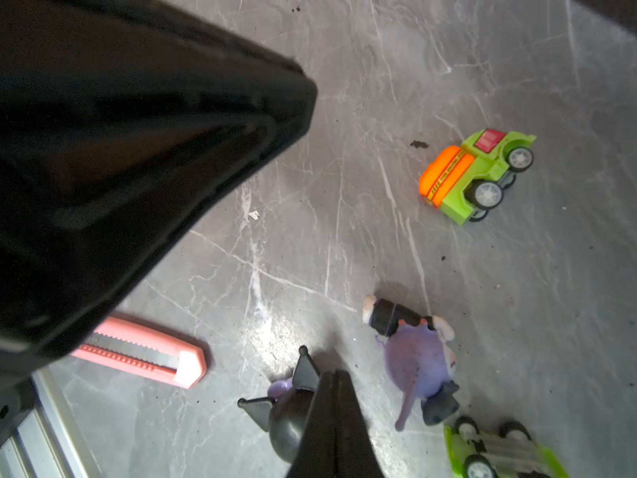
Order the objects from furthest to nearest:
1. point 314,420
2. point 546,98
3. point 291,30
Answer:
1. point 291,30
2. point 546,98
3. point 314,420

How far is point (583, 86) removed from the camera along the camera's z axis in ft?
0.453

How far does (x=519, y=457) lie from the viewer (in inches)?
4.47

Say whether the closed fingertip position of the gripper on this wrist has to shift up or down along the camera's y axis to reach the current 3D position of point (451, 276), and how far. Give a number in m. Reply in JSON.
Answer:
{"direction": "up", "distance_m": 0.028}

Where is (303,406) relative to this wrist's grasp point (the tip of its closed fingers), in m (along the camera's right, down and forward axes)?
(-0.012, 0.030, 0.040)

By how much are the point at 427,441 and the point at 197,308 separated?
0.161 metres

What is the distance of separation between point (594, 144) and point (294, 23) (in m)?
0.205

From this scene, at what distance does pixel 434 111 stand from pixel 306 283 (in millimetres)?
128

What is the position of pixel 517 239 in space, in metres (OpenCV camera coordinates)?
(0.109, 0.000, 0.140)

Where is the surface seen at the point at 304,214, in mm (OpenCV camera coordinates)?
(-9, -16, 178)

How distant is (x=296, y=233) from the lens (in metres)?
0.178

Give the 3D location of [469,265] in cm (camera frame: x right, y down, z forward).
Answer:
(8.5, 1.4, 14.6)

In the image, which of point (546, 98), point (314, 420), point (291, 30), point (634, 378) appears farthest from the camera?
point (291, 30)

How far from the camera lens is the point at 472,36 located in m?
0.158

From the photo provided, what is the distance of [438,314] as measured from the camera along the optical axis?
0.148 m

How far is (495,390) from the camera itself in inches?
5.37

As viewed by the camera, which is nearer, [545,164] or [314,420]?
[314,420]

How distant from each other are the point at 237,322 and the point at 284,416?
6.7 centimetres

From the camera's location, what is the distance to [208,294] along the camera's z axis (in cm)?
19.2

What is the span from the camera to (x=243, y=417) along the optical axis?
0.175 metres

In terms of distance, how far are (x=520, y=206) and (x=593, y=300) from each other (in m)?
0.055

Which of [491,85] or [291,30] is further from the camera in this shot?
[291,30]

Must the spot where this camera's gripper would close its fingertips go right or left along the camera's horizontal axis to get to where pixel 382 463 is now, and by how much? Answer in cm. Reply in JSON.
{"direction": "right", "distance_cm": 3.1}

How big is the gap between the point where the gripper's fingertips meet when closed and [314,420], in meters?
0.024

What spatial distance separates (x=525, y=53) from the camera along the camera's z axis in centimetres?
14.8

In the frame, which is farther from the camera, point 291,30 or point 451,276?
point 291,30

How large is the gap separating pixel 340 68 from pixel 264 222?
0.112m
